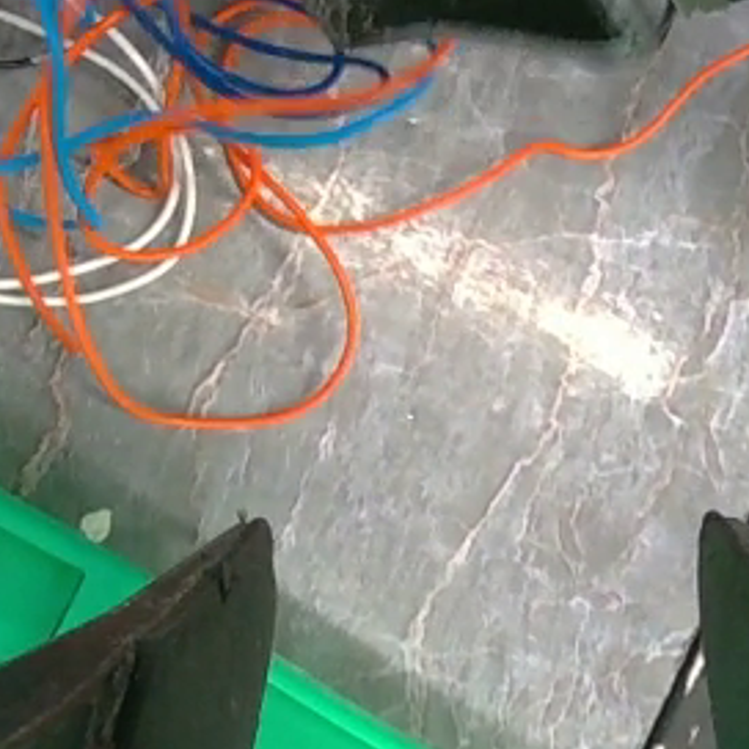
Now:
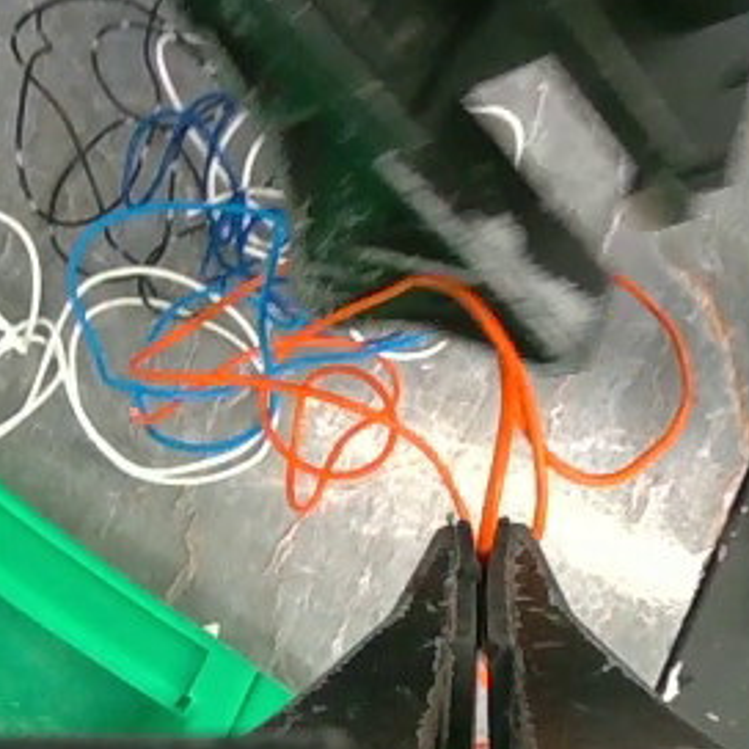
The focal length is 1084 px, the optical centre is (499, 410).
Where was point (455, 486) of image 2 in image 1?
[459, 302]
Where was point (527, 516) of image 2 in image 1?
[560, 344]
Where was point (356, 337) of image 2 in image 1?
[306, 70]
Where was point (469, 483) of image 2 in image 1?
[481, 297]
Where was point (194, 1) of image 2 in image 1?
moved
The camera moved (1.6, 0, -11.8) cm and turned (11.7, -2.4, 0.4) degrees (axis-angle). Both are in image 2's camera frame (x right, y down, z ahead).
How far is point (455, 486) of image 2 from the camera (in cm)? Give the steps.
In image 1: (459, 302)
Lens distortion: small
Without the rotation = (459, 302) rotated by (-11.7, 2.4, -0.4) degrees = (505, 524)
Shift in x = 505 − 455 = 50 px
Pixels from centre = 505 − 499 = 6 px
Depth = (focal length × move right − pixels from centre × move ahead) / shift = (1084 × 1.6 − 6 × (-11.8)) / 50 = (1734.4 − (-70.8)) / 50 = 1805.2 / 50 = 36.1 cm
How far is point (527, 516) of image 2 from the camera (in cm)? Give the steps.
In image 1: (560, 344)
Lens distortion: small
Without the rotation = (560, 344) rotated by (-11.7, 2.4, -0.4) degrees = (607, 566)
Shift in x = 607 − 527 = 80 px
Pixels from centre = 607 − 499 = 108 px
Depth = (focal length × move right − pixels from centre × move ahead) / shift = (1084 × 1.6 − 108 × (-11.8)) / 80 = (1734.4 − (-1274.4)) / 80 = 3008.8 / 80 = 37.6 cm
